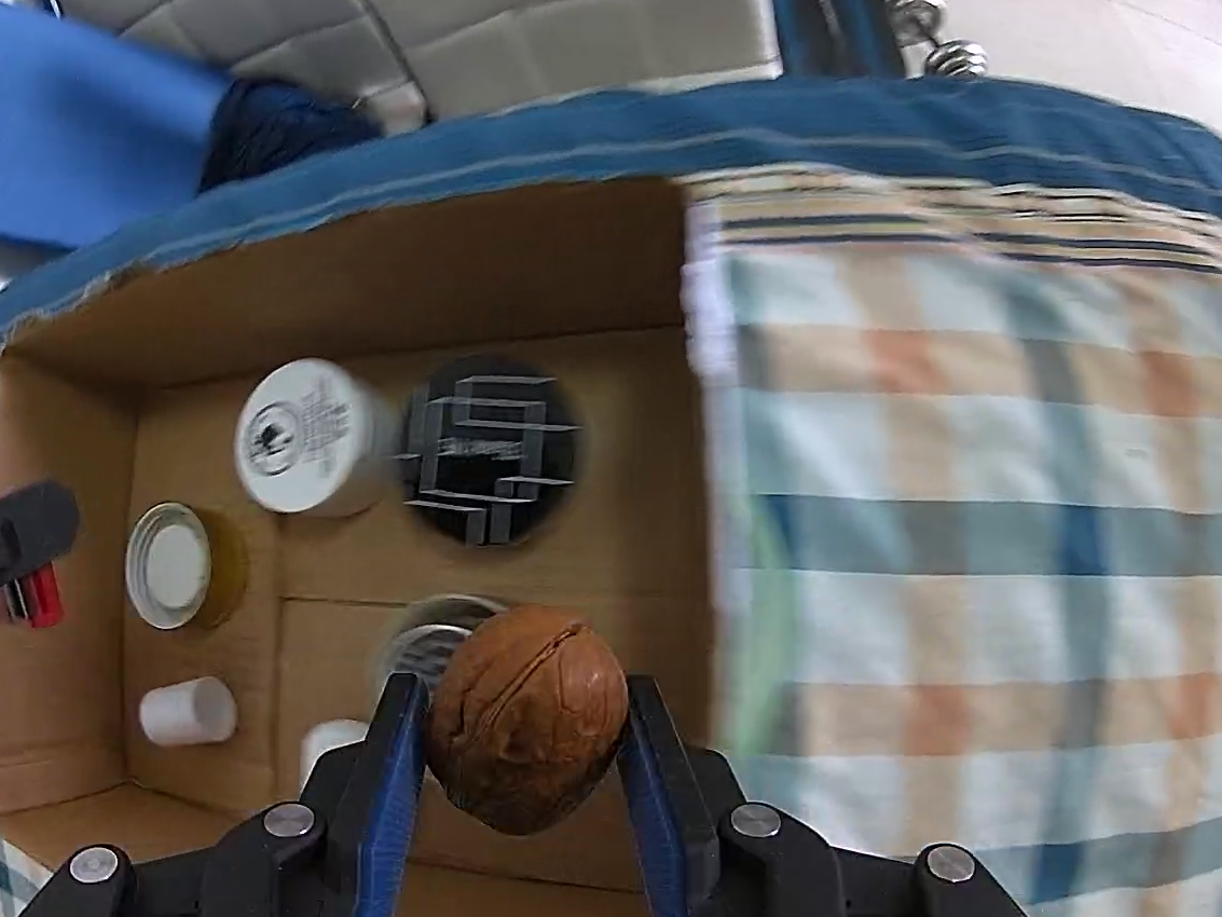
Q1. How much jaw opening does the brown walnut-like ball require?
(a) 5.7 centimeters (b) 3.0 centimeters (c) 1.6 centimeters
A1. (b)

